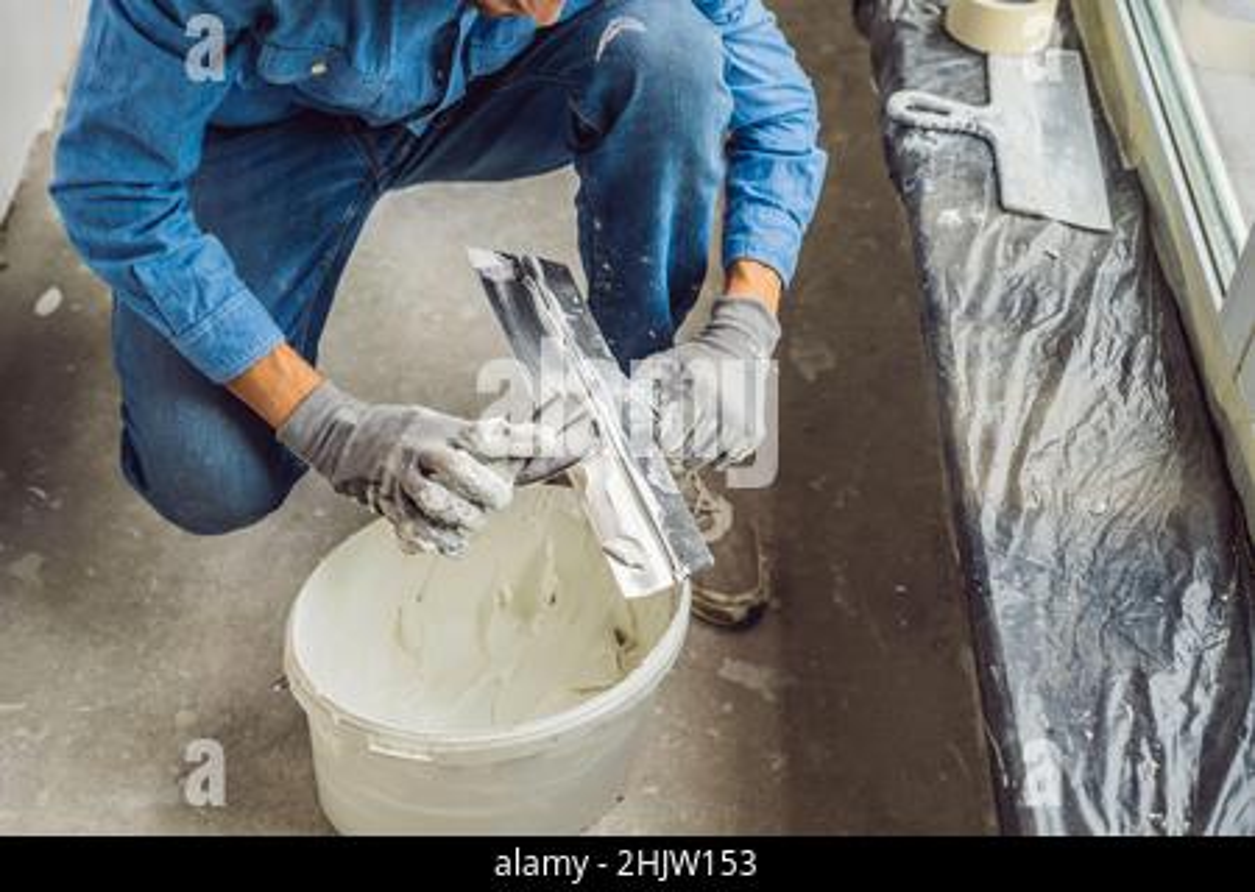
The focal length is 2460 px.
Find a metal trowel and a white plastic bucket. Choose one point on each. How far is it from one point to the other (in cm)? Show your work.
Metal trowel: pixel (601, 400), depth ≈ 191.9 cm
White plastic bucket: pixel (464, 737), depth ≈ 180.8 cm
Offset in the image plane ≈ 26.9 cm
Depth offset = 191.9 - 180.8 = 11.1 cm
Straight-line distance = √(offset in the image plane² + depth offset²) = √(26.9² + 11.1²) = 29.1 cm
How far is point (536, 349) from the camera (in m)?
1.944
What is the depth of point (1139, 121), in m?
2.277
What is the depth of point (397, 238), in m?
2.536
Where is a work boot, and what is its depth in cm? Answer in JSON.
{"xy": [729, 550], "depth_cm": 222.2}
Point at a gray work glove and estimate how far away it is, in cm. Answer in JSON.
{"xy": [414, 464], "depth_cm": 184.9}
